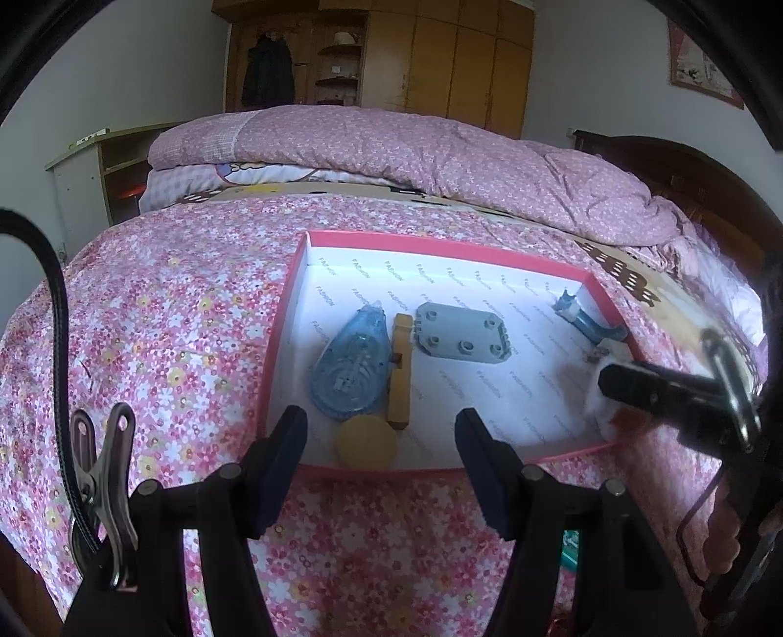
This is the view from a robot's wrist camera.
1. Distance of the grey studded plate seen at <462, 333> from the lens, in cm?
20.1 cm or so.
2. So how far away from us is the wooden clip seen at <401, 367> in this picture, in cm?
Somewhere near 17.3 cm.
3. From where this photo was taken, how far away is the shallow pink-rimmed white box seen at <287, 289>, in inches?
Looks like 6.9 in.
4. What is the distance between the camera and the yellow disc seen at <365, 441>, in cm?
Estimated at 13.9 cm.
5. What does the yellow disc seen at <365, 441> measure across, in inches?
That'd be about 1.2 in.
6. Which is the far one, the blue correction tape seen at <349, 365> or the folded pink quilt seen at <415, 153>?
I'd go with the folded pink quilt.
